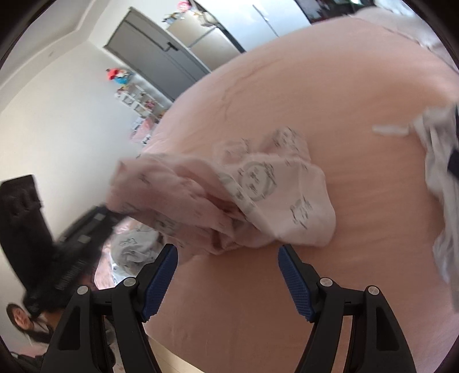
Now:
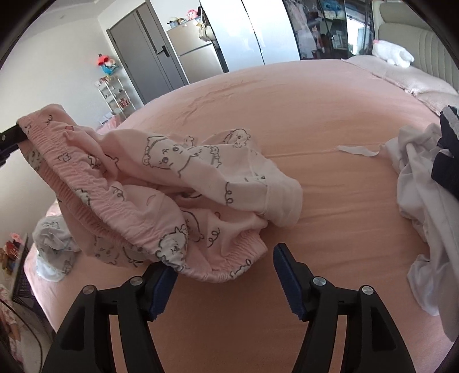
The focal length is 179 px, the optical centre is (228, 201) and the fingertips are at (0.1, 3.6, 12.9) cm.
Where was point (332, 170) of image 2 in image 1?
[370, 153]
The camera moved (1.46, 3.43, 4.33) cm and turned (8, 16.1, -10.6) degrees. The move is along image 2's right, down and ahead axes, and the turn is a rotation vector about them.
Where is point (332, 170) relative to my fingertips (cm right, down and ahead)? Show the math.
Same point in image 1: (370, 153)
Lens distortion: significant, but it mostly cancels in the depth
Without the rotation = (370, 153) rotated by (-8, -16.1, 10.6) degrees = (303, 202)
Disparity in y = 202 − 170 = 32 px
Pixels from centre = 202 − 201 = 1 px
Depth = (focal length × move down − pixels from centre × move ahead) / disparity = (179 × 3.43 − 1 × 4.33) / 32 = (613.97 − 4.33) / 32 = 609.64 / 32 = 19.1 cm
Right of the camera ≈ 12.7 cm
Down from the camera ≈ -3.8 cm
From the fingertips = (right, down, depth) − fingertips = (12.7, -3.8, 19.1) − (0.1, 3.6, 12.9) = (12.6, -7.4, 6.2) cm
If I closed now, would that point be between the fingertips? no
